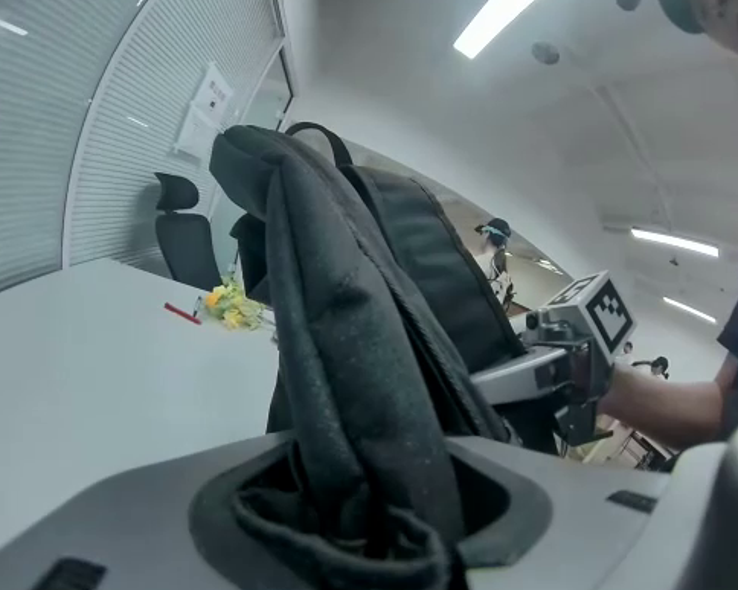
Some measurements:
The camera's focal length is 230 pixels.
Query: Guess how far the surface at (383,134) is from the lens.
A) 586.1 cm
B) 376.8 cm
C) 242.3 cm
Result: C
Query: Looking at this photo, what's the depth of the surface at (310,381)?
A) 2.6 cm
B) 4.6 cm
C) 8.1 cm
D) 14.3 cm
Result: C
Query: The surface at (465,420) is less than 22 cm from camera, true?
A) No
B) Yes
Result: B
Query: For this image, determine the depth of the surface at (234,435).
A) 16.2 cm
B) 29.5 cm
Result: B
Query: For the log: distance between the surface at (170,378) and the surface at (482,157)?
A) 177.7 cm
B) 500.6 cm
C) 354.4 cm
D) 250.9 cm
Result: C
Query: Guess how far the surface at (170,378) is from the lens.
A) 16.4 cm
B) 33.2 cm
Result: B
